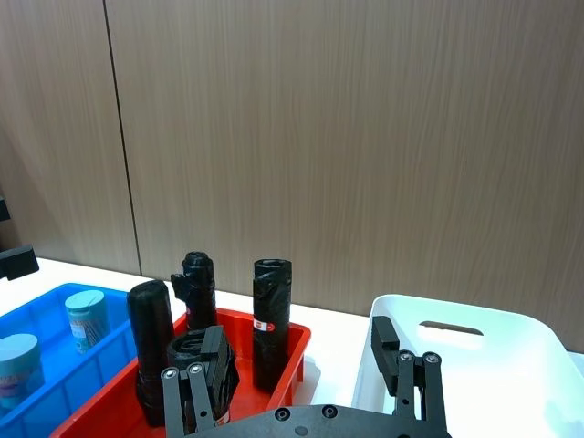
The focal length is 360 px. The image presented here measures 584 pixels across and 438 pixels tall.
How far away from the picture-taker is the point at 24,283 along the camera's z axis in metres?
0.707

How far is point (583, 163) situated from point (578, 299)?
0.198 metres

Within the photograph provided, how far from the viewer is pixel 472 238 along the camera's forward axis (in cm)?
53.1

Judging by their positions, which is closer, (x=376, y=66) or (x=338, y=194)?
(x=376, y=66)

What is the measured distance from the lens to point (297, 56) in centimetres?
52.6

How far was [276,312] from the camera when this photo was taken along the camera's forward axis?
42.3 cm

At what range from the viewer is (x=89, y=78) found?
0.636 metres

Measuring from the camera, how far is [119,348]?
45.7cm

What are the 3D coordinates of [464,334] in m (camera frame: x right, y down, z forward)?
(0.217, 0.143, 0.446)

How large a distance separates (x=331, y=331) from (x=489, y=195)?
0.313 m

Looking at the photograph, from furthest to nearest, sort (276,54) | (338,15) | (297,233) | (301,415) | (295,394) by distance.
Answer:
(297,233) → (276,54) → (338,15) → (295,394) → (301,415)

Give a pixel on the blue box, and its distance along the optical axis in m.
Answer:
(41, 302), 0.520 m

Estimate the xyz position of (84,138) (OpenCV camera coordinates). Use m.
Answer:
(-0.392, -0.155, 0.679)

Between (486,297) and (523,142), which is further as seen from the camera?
(486,297)

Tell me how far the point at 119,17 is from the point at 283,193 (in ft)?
1.303

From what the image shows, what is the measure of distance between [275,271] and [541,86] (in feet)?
1.334

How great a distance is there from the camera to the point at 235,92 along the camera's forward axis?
0.571m

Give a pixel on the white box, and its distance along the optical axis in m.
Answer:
[474, 319], 0.436 m

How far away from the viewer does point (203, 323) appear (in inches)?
18.14
